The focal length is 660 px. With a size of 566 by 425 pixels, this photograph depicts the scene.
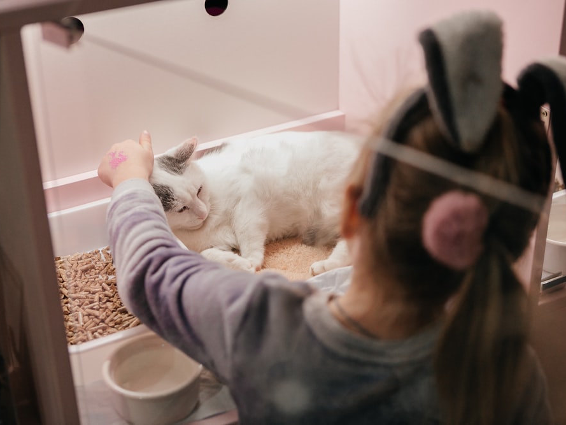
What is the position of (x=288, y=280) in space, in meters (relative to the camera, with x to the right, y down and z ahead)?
(0.01, 0.07, 0.71)

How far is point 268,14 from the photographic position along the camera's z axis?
0.96 metres

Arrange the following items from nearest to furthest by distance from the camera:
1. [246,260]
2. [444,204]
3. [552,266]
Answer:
[444,204]
[246,260]
[552,266]

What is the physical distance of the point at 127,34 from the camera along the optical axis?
79cm

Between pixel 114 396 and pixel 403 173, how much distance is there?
486 millimetres

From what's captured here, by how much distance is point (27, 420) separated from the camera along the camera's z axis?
38.6 inches

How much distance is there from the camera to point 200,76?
836 mm

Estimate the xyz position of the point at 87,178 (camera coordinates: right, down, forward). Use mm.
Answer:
(-260, -45, 884)

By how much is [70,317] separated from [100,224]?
13 cm

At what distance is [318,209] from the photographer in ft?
2.77

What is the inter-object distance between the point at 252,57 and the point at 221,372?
43 centimetres

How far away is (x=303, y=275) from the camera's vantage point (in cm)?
79

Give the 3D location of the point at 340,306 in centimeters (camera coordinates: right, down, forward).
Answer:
(6, 9, 67)

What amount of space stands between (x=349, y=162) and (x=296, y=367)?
21cm

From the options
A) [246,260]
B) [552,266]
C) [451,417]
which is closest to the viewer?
[451,417]

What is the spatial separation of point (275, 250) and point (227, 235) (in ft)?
0.27

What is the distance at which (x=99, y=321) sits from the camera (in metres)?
0.85

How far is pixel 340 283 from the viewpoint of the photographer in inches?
28.0

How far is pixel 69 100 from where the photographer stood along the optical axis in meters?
0.77

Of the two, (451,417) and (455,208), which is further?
(451,417)

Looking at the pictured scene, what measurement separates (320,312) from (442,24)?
29 centimetres

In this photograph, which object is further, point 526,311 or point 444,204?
point 526,311

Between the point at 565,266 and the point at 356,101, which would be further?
the point at 565,266
